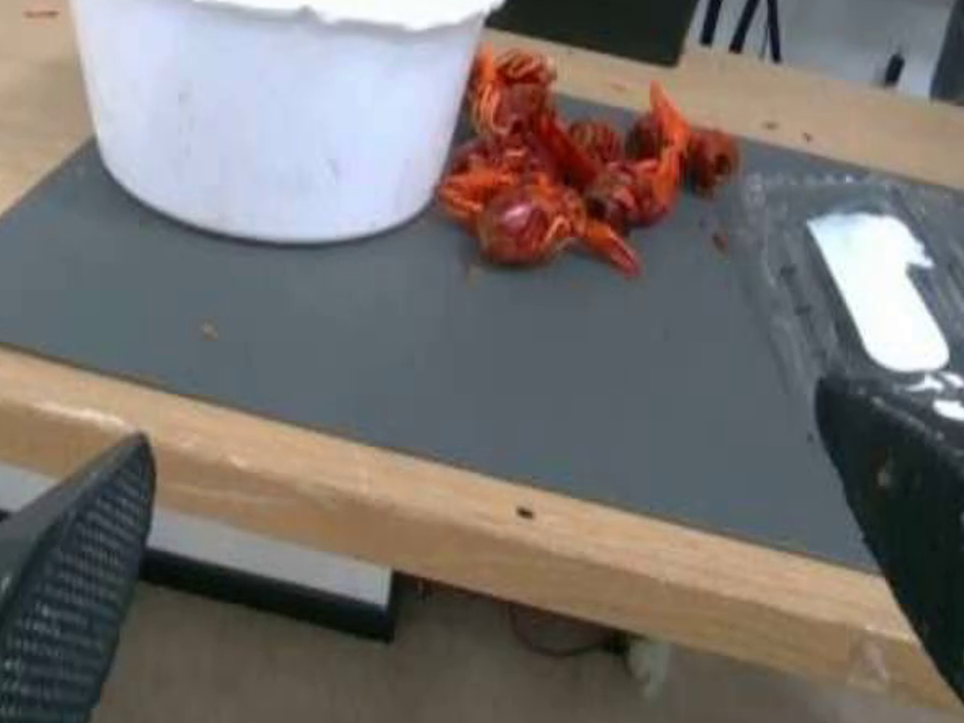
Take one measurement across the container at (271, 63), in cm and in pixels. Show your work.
Physical size ≈ 17.7 cm
Opposite edges: (75, 26), (459, 100)
Apparent size = √((459 − 75)² + (100 − 26)²) = 391 px
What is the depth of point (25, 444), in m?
0.277
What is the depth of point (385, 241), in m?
0.392
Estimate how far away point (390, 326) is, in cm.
34.1
